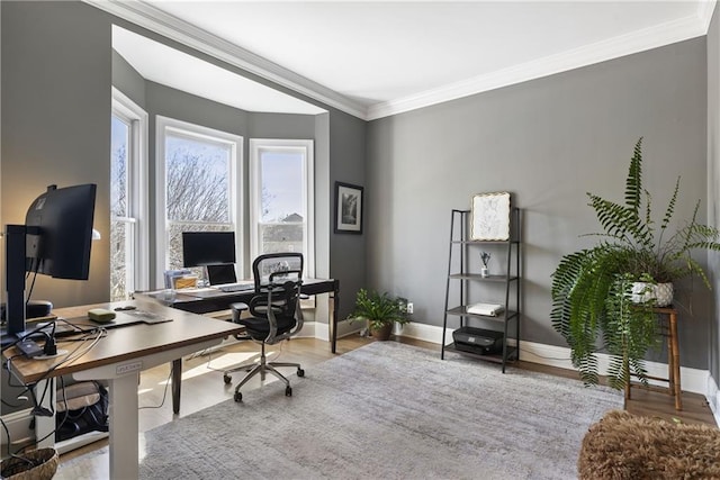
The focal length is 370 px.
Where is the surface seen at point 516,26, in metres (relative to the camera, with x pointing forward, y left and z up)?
(2.76, -1.16, 1.58)

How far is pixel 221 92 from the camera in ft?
12.0

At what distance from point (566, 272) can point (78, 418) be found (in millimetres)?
3182

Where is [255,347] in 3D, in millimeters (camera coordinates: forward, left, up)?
(3826, 1065, -1105)

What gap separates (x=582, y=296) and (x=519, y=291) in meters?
1.01

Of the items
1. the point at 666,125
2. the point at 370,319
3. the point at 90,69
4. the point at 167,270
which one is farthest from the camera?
the point at 370,319

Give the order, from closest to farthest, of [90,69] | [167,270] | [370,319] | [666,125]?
[90,69] → [666,125] → [167,270] → [370,319]

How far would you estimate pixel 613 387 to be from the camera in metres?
2.37

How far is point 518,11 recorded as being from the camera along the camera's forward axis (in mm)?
2580

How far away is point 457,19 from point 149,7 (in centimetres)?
213

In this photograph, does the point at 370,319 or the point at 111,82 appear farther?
the point at 370,319

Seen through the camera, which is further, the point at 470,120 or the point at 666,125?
the point at 470,120

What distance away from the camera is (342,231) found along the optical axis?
428 centimetres

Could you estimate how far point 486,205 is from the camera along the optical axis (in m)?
3.62

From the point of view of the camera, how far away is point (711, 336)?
261 cm

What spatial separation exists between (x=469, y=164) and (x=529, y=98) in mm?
784

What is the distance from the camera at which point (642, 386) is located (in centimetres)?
261

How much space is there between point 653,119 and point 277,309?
10.6 ft

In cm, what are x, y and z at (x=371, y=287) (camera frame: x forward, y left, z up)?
(454, -14, -57)

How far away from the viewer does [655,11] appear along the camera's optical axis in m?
2.61

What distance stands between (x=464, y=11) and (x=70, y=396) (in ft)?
11.4

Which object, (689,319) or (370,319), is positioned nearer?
(689,319)

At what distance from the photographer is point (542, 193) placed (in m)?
3.37
